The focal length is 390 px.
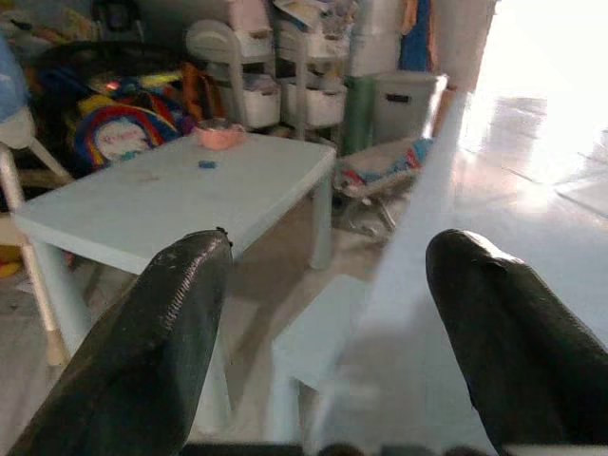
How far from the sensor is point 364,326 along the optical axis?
0.157m

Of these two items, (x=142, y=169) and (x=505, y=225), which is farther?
(x=142, y=169)

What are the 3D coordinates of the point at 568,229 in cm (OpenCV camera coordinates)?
(16.8, 0.2, 24.7)

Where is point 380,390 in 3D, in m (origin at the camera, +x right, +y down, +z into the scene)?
(0.024, 0.054, 0.128)

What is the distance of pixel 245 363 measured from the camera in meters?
0.959

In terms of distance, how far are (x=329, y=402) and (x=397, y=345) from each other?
3.5 centimetres

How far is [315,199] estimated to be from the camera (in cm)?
115.4

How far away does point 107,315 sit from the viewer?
0.216ft

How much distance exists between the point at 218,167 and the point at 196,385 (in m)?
0.929

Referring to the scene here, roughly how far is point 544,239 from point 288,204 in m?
0.651

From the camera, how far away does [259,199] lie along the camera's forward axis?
835mm

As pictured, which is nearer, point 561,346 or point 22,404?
point 561,346

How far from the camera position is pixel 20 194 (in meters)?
0.934

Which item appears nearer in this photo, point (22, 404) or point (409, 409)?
point (409, 409)

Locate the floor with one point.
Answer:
(541, 114)

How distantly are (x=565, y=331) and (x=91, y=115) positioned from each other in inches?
51.57

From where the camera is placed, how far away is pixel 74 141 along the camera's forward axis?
1.135 m

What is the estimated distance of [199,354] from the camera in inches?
3.05
